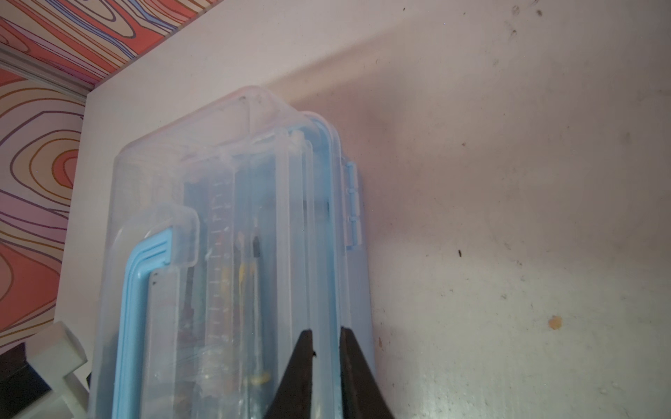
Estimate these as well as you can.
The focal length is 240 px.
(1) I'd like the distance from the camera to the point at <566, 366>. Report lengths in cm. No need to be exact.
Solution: 14 cm or so.
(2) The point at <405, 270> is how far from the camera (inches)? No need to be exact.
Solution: Maybe 7 in.
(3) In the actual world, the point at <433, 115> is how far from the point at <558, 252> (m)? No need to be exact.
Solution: Approximately 0.12 m.
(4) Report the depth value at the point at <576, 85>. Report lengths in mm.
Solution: It's about 151 mm away.
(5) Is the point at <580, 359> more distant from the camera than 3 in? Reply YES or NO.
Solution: YES.
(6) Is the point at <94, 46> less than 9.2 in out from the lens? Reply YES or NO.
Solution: NO.
